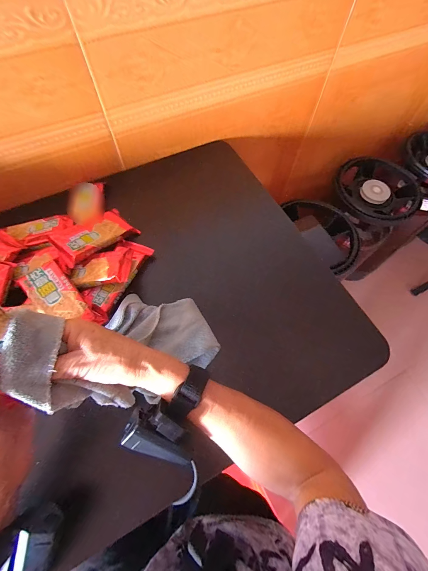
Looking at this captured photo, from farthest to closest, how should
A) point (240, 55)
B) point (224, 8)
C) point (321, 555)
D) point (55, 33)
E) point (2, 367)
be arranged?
1. point (240, 55)
2. point (224, 8)
3. point (55, 33)
4. point (2, 367)
5. point (321, 555)

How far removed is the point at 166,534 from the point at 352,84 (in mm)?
924

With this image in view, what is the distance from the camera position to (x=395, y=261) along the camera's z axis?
3.961ft

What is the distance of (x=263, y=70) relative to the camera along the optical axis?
0.46 metres

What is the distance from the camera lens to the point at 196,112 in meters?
0.47

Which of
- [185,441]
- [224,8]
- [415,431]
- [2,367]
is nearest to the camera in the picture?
[2,367]

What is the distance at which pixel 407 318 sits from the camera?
1.18 meters

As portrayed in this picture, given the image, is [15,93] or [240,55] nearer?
[15,93]

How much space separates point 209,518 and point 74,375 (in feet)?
1.06

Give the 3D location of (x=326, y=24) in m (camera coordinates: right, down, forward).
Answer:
(0.190, -0.442, 0.444)

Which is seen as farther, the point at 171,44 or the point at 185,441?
the point at 171,44

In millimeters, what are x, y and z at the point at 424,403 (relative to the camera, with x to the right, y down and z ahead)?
(812, 454, 1011)

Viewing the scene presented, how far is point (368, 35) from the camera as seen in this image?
1.638 feet

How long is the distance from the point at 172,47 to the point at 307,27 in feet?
0.79

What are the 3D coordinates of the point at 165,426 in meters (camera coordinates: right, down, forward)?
(-0.046, 0.134, 0.250)

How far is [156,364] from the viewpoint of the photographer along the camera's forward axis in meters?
0.26

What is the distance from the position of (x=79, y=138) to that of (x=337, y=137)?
2.099 feet

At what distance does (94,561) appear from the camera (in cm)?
38.1

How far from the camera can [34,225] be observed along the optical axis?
405 mm

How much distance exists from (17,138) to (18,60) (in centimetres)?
9.3

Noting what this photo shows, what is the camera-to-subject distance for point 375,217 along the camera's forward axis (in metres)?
0.71

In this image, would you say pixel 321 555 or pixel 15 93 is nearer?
pixel 321 555

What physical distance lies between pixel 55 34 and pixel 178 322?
0.38 metres
